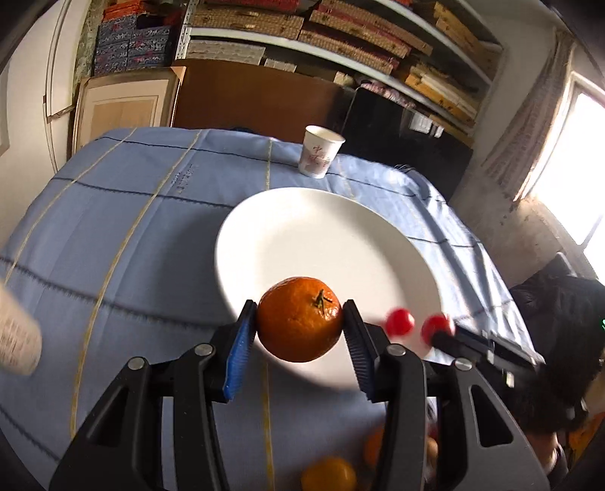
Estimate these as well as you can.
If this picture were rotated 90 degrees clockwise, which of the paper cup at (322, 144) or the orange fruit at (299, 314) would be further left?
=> the orange fruit
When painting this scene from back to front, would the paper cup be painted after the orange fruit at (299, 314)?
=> no
